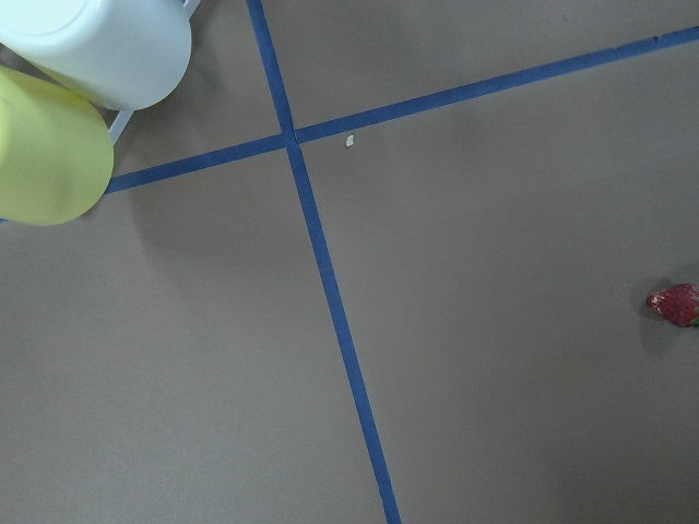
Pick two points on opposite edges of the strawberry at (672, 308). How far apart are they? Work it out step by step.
True span: about 2.6 cm
Edges: (672, 285), (672, 323)
Apparent span = 323 - 285 = 38 px
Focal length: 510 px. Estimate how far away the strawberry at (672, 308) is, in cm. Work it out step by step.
Distance from the camera = focal length * true span / apparent span = 510 * 2.6 / 38 = 34.9 cm
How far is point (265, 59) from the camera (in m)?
0.341
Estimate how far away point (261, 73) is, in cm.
34.2
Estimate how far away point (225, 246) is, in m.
0.346
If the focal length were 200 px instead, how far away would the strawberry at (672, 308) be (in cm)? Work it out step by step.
Distance from the camera = focal length * true span / apparent span = 200 * 2.6 / 38 = 13.7 cm
